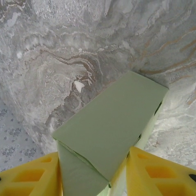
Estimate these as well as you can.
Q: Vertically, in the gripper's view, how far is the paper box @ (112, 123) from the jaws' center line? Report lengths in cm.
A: up: 1.4
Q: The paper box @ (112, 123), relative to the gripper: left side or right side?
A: right
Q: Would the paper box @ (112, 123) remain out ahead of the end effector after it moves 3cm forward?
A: no
